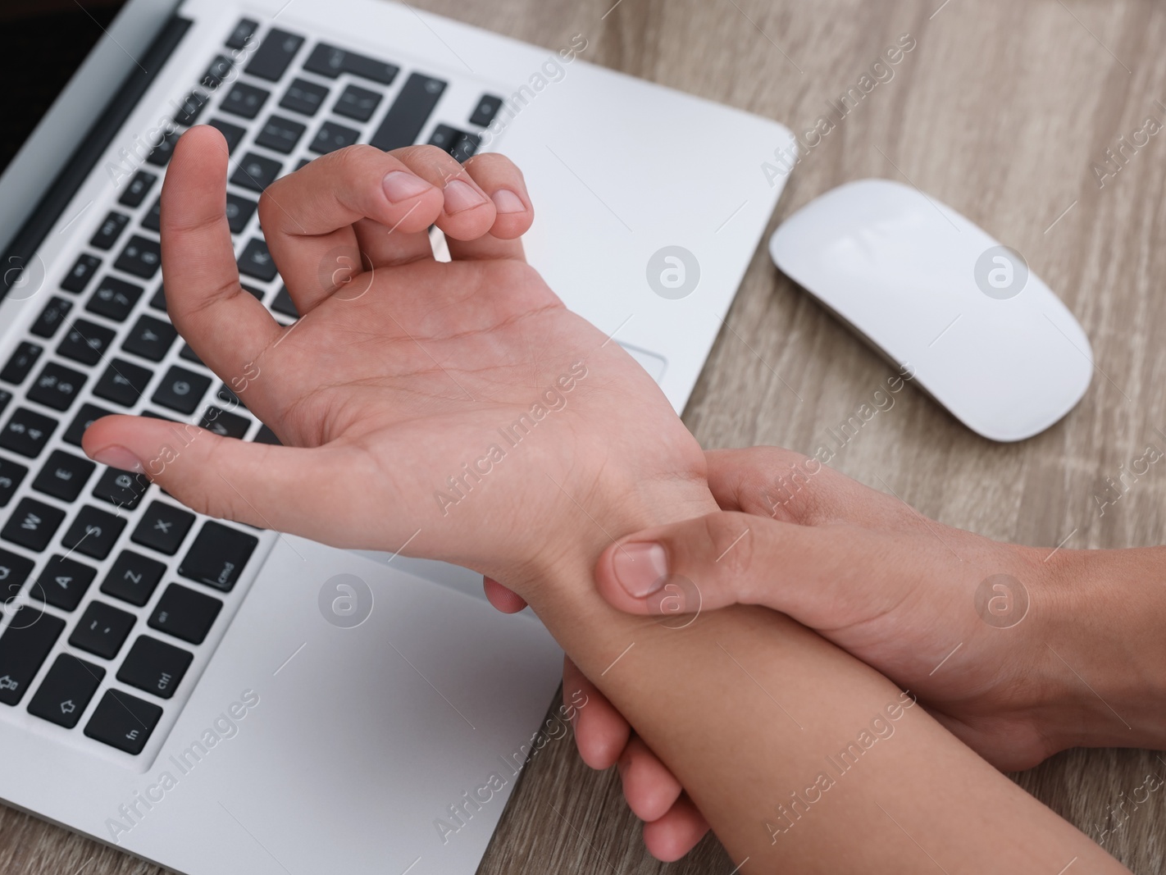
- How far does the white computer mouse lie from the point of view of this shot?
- 406 millimetres
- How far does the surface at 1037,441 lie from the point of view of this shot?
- 408 millimetres
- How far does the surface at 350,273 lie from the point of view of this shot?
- 380 millimetres
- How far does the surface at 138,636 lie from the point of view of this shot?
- 364 millimetres
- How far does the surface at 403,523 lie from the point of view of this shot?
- 326 millimetres
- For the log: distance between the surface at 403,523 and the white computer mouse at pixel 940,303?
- 188 millimetres
